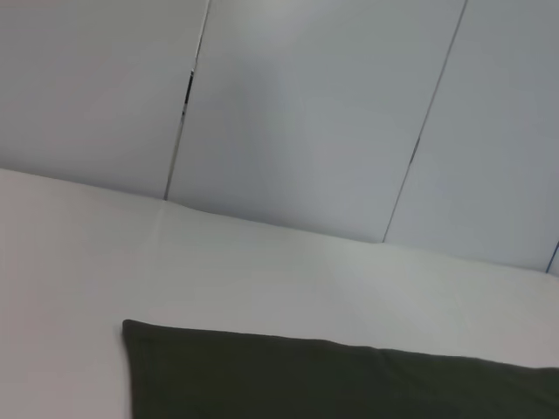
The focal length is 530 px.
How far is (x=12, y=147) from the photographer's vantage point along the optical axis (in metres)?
0.70

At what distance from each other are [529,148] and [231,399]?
744mm

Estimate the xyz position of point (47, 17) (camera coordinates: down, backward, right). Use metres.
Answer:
(-0.239, -0.659, -0.277)

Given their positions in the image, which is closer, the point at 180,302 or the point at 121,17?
the point at 180,302

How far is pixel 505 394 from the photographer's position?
1.660 feet

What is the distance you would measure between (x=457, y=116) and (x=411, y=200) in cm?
15.1

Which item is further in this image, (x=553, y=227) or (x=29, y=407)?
(x=553, y=227)

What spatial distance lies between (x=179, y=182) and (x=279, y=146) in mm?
158

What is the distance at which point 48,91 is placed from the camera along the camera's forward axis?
689 mm

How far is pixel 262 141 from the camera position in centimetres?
78.4

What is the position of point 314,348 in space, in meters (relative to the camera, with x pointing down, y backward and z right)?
(0.126, -0.489, 0.038)

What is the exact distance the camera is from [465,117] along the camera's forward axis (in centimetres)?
85.8

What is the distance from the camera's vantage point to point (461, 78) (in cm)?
83.1

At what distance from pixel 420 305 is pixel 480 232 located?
0.34 m

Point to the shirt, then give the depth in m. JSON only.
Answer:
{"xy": [349, 384], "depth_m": 0.448}

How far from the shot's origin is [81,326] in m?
0.42

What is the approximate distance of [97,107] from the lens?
0.71 meters
